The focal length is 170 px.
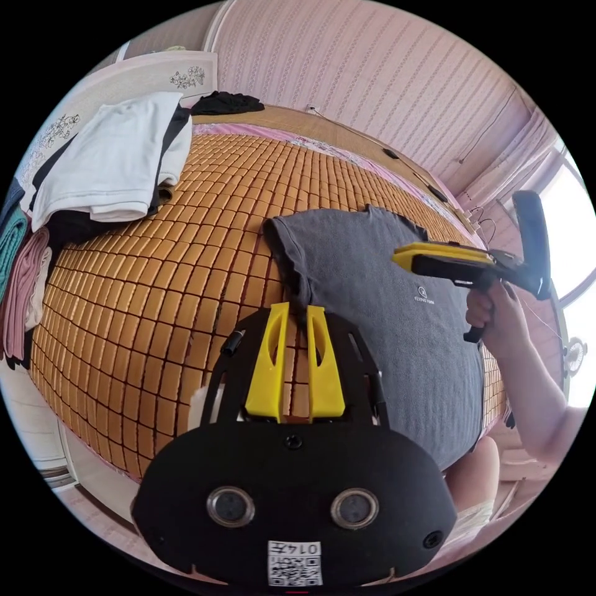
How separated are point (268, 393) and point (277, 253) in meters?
0.201

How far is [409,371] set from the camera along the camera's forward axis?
21.9 centimetres

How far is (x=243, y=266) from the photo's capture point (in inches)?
8.39

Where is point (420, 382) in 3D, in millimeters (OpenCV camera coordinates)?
(188, 124, 216)

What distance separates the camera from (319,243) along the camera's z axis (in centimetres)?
26.5

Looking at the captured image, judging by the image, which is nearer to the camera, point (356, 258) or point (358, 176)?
point (356, 258)

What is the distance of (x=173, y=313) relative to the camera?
0.166m

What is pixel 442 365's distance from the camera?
0.240 m

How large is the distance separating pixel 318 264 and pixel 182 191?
0.936ft

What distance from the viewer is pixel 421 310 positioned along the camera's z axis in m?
0.276

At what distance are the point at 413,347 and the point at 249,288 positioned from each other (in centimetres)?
26.0

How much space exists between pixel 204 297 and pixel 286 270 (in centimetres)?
10.8

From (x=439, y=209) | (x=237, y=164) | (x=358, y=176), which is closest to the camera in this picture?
(x=237, y=164)

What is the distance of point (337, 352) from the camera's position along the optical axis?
8.3 centimetres

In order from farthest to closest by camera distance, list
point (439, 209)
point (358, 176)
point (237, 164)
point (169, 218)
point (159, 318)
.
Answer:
point (439, 209), point (358, 176), point (237, 164), point (169, 218), point (159, 318)

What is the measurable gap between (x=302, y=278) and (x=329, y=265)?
2.35 inches

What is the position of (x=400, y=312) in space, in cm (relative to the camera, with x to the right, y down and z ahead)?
(16.5, 1.5, 25.8)

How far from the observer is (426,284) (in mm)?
313

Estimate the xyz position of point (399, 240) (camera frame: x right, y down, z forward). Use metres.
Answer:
(0.227, -0.142, 0.345)

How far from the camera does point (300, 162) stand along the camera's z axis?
1.254 feet

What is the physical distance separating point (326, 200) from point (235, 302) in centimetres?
28.8

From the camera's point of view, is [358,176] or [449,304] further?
[358,176]

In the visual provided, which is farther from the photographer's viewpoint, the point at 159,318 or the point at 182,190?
the point at 182,190
